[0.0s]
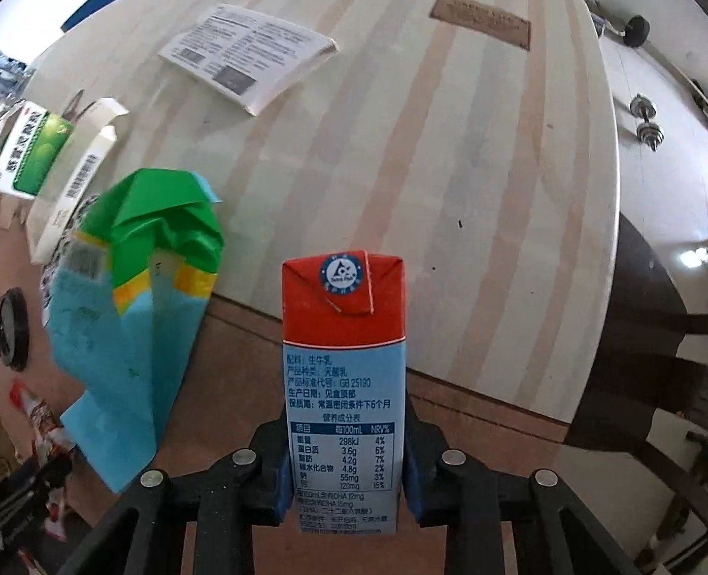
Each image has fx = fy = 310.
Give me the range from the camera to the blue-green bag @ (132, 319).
12.7 cm
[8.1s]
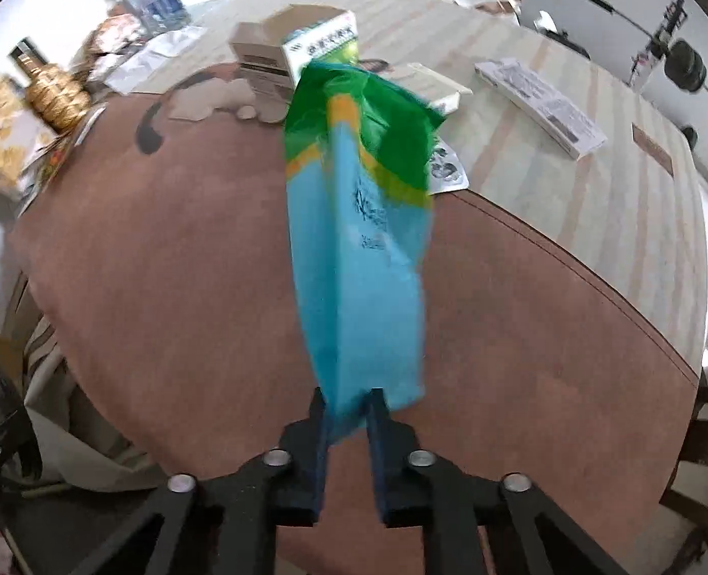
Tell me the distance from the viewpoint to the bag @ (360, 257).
11.2 cm
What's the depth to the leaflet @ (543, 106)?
23.4 cm
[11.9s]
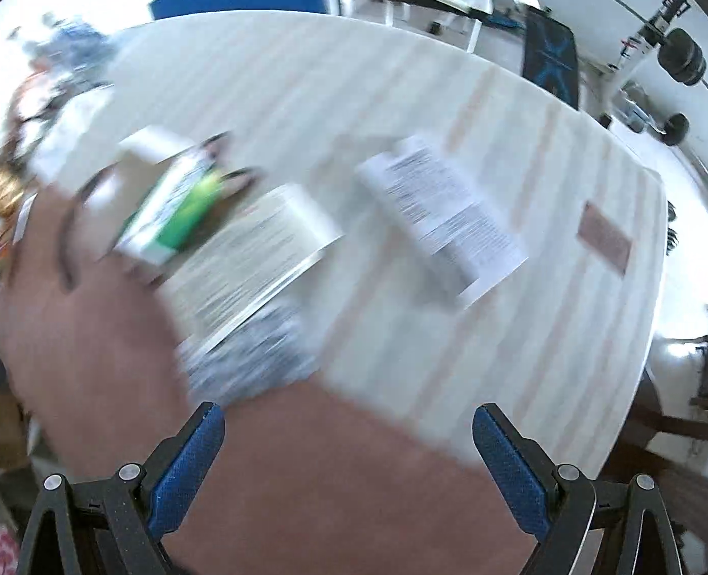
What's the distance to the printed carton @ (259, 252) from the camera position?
22.9 cm
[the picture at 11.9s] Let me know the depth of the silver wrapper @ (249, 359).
22.1 cm
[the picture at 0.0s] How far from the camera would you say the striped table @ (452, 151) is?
16.0 cm
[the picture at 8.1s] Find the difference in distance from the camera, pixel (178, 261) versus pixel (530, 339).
3.5 cm
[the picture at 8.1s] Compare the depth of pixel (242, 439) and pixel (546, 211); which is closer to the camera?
pixel (242, 439)
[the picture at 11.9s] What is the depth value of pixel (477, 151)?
24.0 cm
